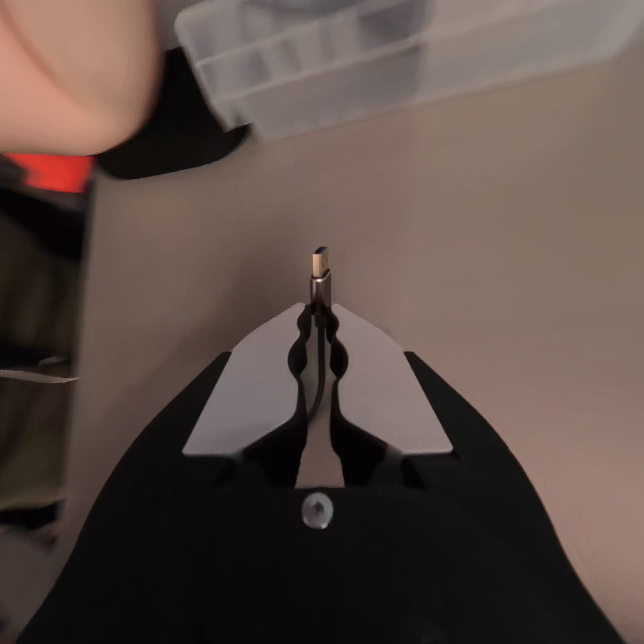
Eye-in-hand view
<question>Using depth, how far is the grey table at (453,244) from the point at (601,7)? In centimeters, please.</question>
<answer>14.6 cm.</answer>
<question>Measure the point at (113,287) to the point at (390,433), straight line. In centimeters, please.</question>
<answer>30.1 cm.</answer>
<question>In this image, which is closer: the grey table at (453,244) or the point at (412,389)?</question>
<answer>The point at (412,389).</answer>
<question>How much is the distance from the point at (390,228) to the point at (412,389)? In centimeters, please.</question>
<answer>15.4 cm.</answer>
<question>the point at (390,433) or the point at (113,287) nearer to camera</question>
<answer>The point at (390,433).</answer>
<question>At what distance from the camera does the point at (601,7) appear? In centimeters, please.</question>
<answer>15.4 cm.</answer>
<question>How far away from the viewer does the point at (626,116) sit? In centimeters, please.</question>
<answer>17.5 cm.</answer>
